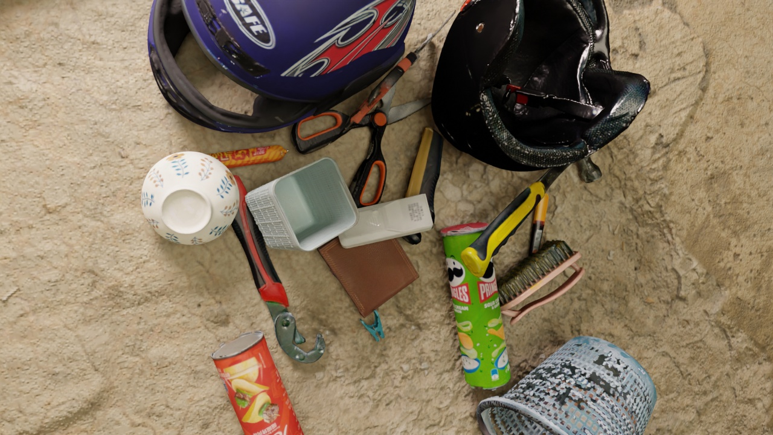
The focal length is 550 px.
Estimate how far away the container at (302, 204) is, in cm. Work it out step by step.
Opposite edges: (260, 231), (348, 188)
True size parallel to the image plane ≈ 12.0 cm
Size in the image = √((348 − 260)² + (231 − 188)²) = 98 px
Distance from the camera = focal length × true size ÷ size in the image = 550 × 12.0 ÷ 98 = 67.3 cm
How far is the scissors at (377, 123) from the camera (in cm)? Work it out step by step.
Opposite edges: (292, 135), (417, 56)
True size parallel to the image plane ≈ 20.4 cm
Size in the image = √((417 − 292)² + (135 − 56)²) = 148 px
Distance from the camera = focal length × true size ÷ size in the image = 550 × 20.4 ÷ 148 = 75.8 cm
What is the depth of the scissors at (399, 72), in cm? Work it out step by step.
Opposite edges: (454, 11), (356, 124)
True size parallel to the image plane ≈ 19.2 cm
Size in the image = √((454 − 356)² + (124 − 11)²) = 150 px
Distance from the camera = focal length × true size ÷ size in the image = 550 × 19.2 ÷ 150 = 70.4 cm
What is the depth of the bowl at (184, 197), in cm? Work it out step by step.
Opposite edges: (141, 197), (239, 197)
True size parallel to the image plane ≈ 11.6 cm
Size in the image = 239 − 141 = 98 px
Distance from the camera = focal length × true size ÷ size in the image = 550 × 11.6 ÷ 98 = 65.1 cm
